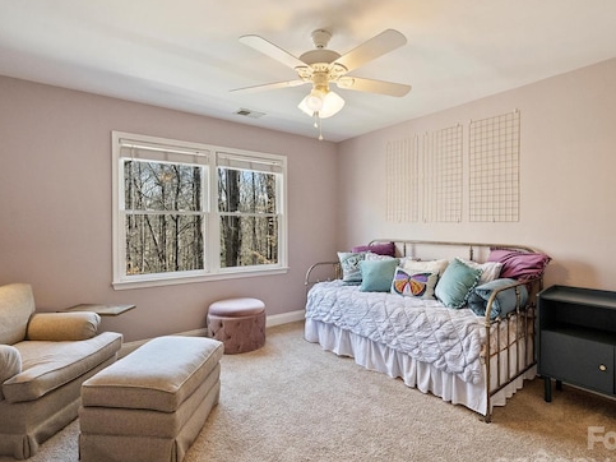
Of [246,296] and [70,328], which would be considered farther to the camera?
[246,296]

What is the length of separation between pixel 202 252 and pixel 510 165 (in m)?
3.33

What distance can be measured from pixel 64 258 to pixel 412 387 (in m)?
3.25

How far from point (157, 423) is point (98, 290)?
198 centimetres

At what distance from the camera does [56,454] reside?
78.0 inches

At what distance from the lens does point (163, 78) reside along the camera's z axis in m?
2.94

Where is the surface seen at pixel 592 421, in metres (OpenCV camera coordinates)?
(1.89, 1.27, 2.28)

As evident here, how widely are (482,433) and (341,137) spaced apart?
3.74 m

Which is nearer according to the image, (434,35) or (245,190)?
(434,35)

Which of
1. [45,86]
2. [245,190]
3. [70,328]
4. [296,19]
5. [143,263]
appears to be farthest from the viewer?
[245,190]

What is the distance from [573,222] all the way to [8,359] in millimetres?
4000

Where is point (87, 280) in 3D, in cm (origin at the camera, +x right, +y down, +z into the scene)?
(-207, 46, 325)

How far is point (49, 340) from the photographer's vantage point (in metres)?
2.55

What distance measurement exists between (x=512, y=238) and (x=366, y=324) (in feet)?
5.19

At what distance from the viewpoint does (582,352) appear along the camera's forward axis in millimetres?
2323

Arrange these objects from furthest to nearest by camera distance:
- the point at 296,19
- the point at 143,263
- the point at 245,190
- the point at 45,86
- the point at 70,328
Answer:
the point at 245,190
the point at 143,263
the point at 45,86
the point at 70,328
the point at 296,19

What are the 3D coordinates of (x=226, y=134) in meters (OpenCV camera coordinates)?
(-0.96, -1.14, 4.06)

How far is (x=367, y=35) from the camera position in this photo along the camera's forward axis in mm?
2244

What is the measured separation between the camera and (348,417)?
2.36m

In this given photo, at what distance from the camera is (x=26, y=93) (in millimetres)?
2959

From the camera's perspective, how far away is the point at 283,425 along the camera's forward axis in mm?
2262

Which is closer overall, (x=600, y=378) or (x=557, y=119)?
(x=600, y=378)

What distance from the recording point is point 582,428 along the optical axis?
2.21 metres
